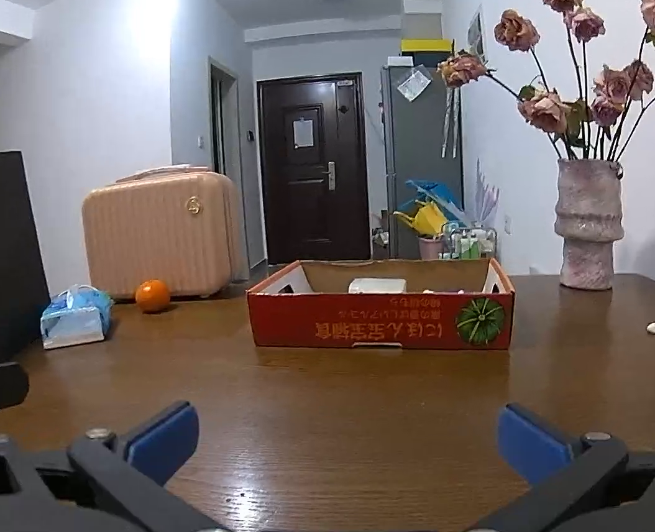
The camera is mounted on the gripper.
> What's the camera's distance to the surface at (580, 286), in inches?
30 inches
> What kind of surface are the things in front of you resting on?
A shiny brown wooden table
> Range to the surface at (642, 69), in inches?
24 inches
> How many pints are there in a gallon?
Eight pints
> depth check: the tissue pack at pixel (76, 318) beyond the orange at pixel (151, 295)? Yes or no?
no
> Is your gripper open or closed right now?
Open
> which one is more distant the pink case at pixel (163, 234) or the shallow red cardboard box at pixel (380, 324)
the pink case
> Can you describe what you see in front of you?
I see a shiny brown table with an open red cardboard box, a small orange fruit, a blue and white soft pack, a peach-pink case and a textured vase of dusty pink flowers. Behind it are white walls, a dark door with a paper on it and a tall grey cabinet or fridge. My two blue-padded gripper fingers show at the bottom of the view.
